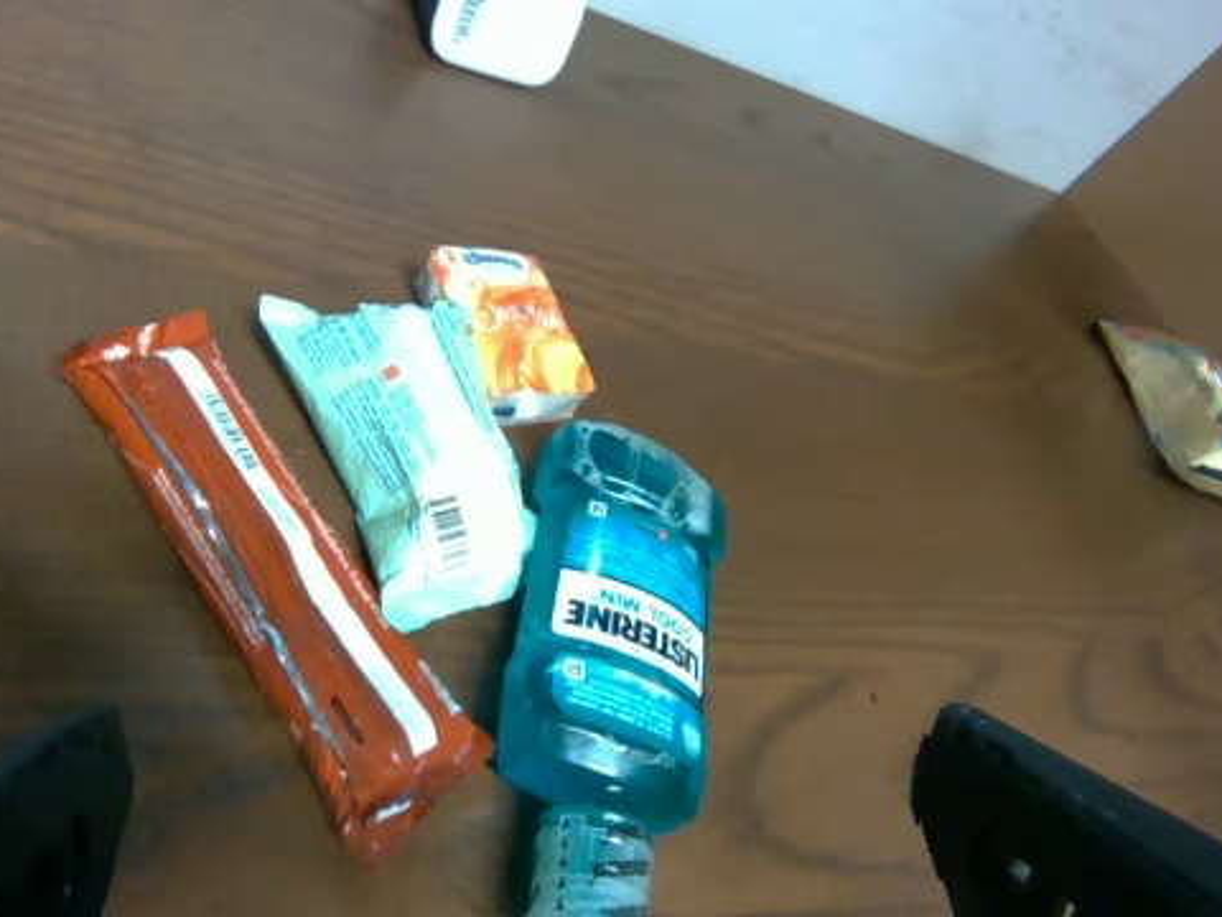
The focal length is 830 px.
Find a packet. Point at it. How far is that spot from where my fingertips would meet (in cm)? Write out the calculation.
Where the fingertips would meet: pixel (508, 752), depth ≈ 9.5 cm
Packet: pixel (390, 739), depth ≈ 23.0 cm
Forward = object depth - fingertip depth = 23.0 - 9.5 = 13.5 cm
Right of the fingertips ≈ -3.4 cm
Down from the fingertips ≈ 4.4 cm
Total distance = √(forward² + right² + down²) = √(13.5² + (-3.4)² + 4.4²) = 14.6 cm
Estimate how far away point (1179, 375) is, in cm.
61.7
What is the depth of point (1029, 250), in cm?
78.0
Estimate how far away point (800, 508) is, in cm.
39.2
